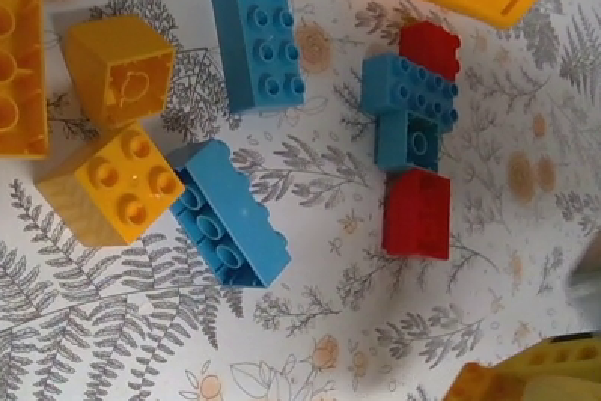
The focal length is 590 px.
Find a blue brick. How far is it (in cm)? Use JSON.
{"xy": [250, 9], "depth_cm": 26.7}
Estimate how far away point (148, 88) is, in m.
0.237
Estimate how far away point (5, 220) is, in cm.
21.5
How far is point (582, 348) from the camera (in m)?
0.253
